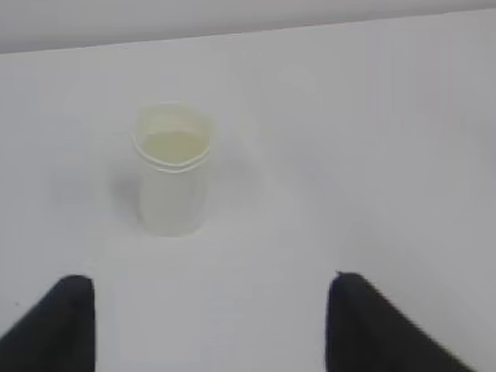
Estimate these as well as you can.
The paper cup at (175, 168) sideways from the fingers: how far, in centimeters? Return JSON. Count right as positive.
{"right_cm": -2.3}
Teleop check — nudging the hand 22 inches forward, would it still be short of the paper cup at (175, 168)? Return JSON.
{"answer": false}
